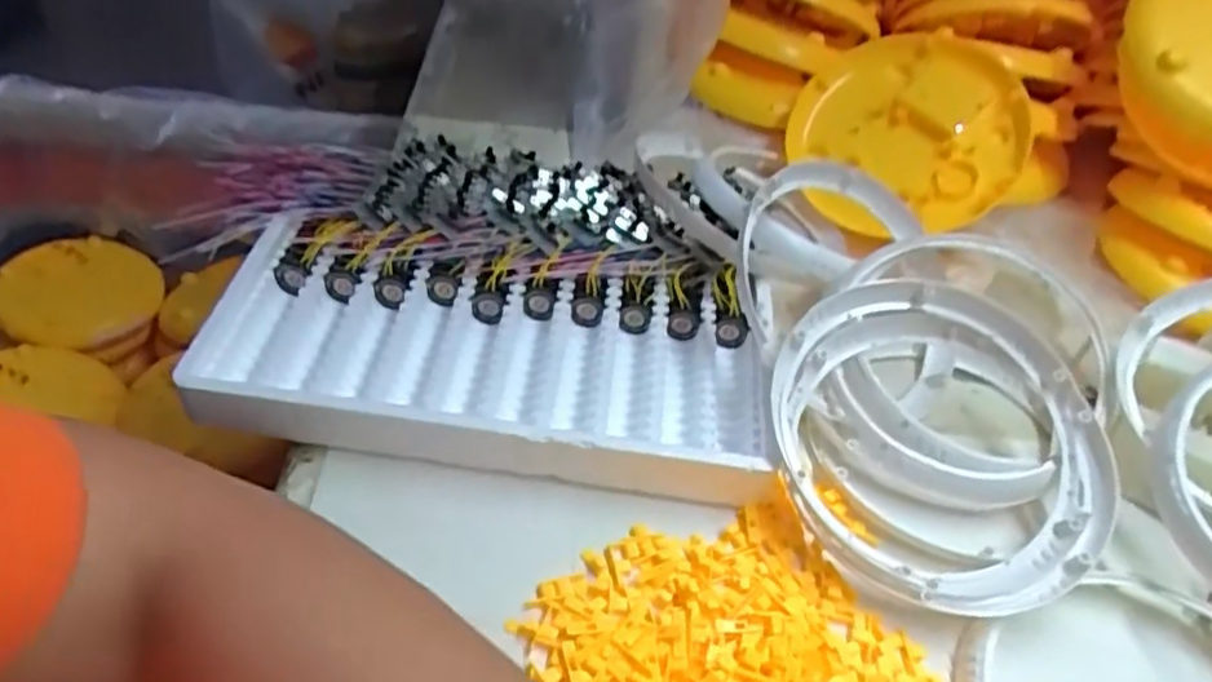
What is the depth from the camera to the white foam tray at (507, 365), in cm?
51.6
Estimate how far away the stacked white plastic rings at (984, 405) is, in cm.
47.2
